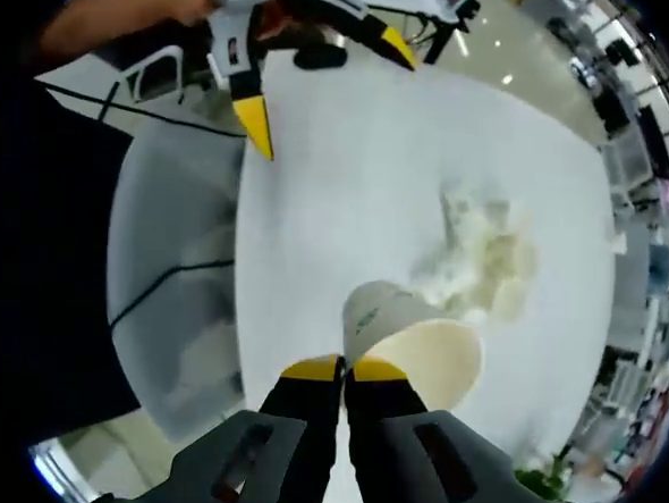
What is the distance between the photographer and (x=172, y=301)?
264 mm

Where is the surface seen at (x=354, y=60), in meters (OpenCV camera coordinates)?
(0.036, -0.377, 0.366)

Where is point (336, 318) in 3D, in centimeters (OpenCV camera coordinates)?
(0.2, 9.9, 34.8)

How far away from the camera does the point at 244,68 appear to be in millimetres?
121

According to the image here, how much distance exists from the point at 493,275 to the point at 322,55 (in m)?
0.49

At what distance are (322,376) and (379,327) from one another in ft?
0.11

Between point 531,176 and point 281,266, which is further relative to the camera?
point 531,176

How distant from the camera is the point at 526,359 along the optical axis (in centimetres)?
37.1

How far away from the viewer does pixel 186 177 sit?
0.28 meters

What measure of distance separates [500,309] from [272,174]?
1.308 ft

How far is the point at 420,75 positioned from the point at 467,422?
738 millimetres

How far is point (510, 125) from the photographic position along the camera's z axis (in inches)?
15.17

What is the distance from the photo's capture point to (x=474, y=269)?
0.29 metres

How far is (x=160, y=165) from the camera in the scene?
0.23 meters

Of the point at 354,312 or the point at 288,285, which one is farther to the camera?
the point at 288,285

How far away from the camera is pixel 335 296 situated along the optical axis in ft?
1.15

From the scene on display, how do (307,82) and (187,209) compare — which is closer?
(187,209)
